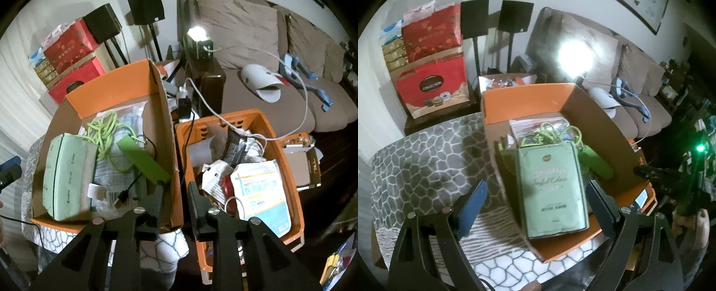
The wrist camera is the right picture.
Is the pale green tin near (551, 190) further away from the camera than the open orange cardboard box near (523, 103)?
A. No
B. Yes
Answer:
A.
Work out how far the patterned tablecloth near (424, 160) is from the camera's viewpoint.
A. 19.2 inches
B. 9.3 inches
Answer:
B.
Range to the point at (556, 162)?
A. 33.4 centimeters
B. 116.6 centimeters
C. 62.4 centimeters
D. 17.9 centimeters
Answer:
D.
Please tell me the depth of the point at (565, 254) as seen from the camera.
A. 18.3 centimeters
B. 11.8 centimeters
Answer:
B.
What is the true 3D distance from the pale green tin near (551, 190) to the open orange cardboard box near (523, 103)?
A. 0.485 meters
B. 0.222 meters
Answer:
B.
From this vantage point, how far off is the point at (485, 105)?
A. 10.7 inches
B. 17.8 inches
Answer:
A.
